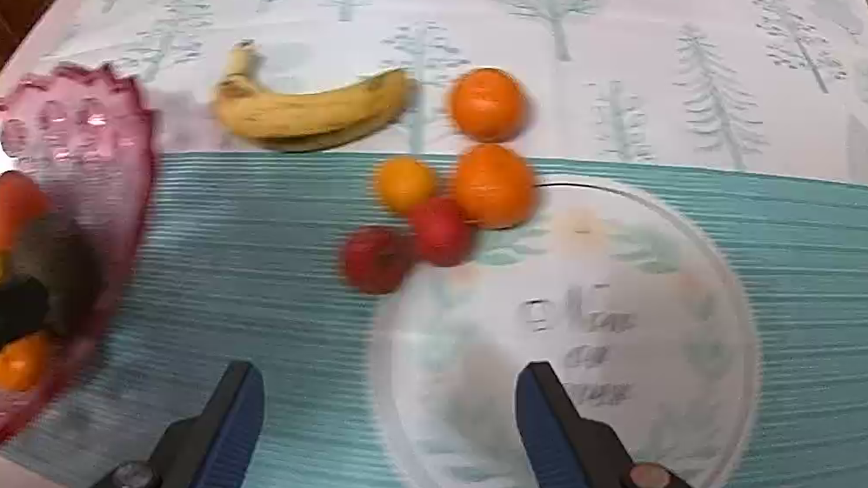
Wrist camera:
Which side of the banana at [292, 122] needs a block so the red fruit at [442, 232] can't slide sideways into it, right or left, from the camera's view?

right

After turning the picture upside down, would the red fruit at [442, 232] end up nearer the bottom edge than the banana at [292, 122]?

no

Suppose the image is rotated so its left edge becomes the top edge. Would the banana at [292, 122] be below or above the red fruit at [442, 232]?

above

